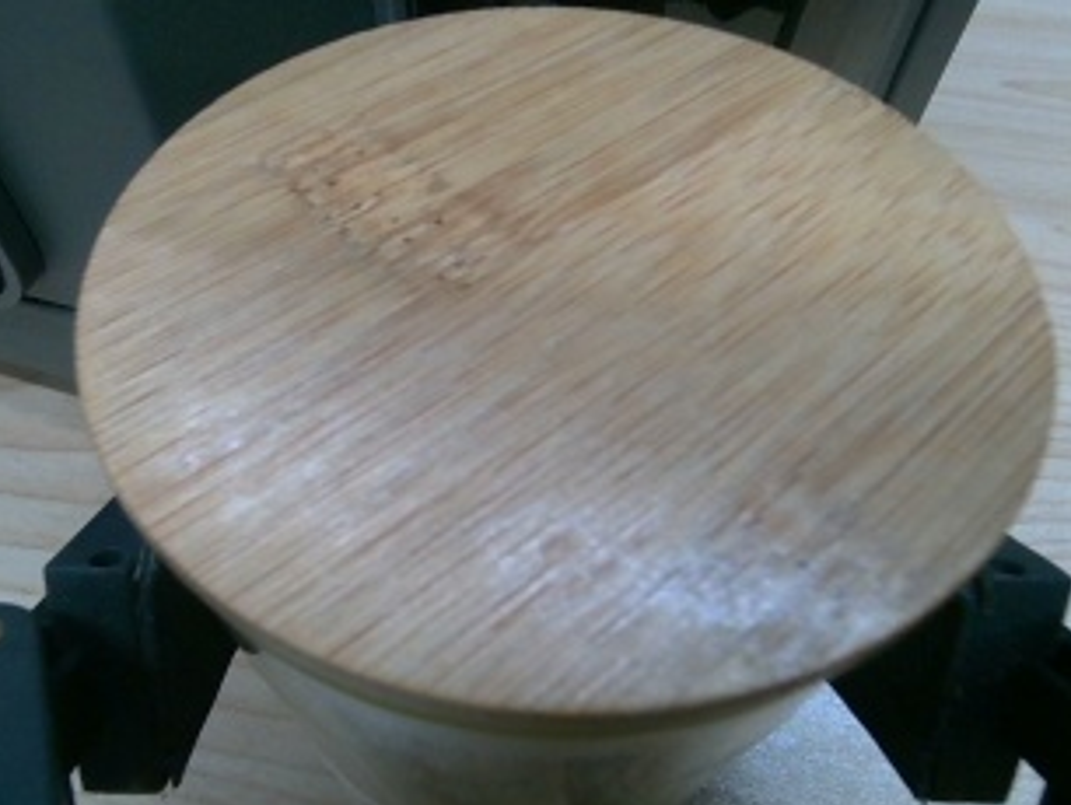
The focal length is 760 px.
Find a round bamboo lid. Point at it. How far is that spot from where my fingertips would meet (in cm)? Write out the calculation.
Where the fingertips would meet: at (506, 464), depth: about 11.2 cm
Round bamboo lid: at (565, 351), depth: about 4.3 cm
Ahead = object depth - fingertip depth = 4.3 - 11.2 = -6.9 cm
Right of the fingertips: about -0.2 cm
Down from the fingertips: about -1.0 cm
Distance = sqrt(ahead^2 + right^2 + down^2) = sqrt((-6.9)^2 + (-0.2)^2 + (-1.0)^2) = 7.0 cm
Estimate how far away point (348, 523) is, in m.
0.038
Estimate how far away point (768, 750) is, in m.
0.116
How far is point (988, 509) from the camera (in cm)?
3.7
